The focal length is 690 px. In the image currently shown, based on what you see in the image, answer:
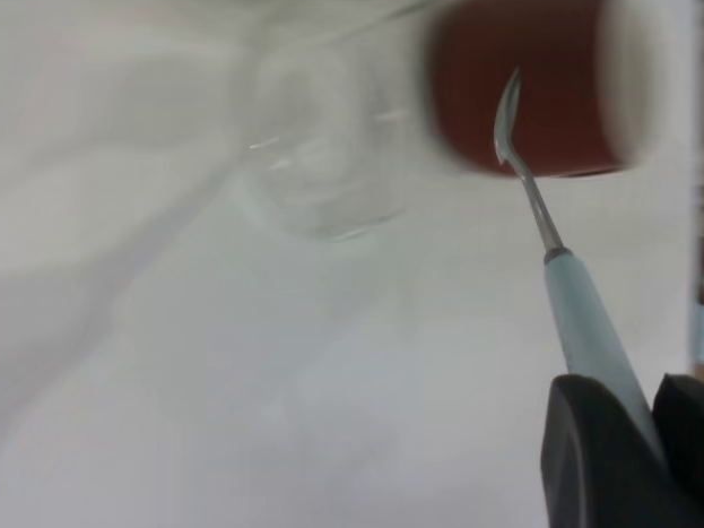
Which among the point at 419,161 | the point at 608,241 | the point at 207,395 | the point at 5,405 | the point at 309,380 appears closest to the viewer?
the point at 5,405

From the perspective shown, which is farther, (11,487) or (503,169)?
(503,169)

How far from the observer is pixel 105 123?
0.20m

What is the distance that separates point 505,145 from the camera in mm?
310

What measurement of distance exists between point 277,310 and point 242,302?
0.058ft

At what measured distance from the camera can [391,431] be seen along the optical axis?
1.048 ft

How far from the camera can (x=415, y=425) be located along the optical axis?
0.34 meters

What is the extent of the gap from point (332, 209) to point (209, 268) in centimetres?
6.4

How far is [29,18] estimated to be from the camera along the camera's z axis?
18.0 centimetres

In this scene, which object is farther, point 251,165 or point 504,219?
point 504,219

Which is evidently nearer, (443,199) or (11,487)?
(11,487)

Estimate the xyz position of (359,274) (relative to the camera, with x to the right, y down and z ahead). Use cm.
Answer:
(0.3, 0.4, 29.2)

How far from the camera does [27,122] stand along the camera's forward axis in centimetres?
18.1

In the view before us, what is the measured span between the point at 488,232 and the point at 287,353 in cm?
16.3

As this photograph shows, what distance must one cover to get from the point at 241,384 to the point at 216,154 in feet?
0.26

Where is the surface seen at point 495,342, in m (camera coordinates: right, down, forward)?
(0.082, 0.045, 0.396)

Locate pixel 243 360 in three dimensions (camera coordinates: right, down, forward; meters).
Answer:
(-0.038, 0.034, 0.244)

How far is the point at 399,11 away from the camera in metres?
0.30

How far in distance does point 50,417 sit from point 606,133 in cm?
22.9

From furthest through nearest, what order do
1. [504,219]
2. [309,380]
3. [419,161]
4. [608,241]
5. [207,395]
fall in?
[608,241] > [504,219] > [419,161] > [309,380] > [207,395]

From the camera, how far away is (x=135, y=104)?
8.06 inches

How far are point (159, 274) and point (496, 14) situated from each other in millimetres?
193

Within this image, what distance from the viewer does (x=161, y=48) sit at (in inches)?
8.28
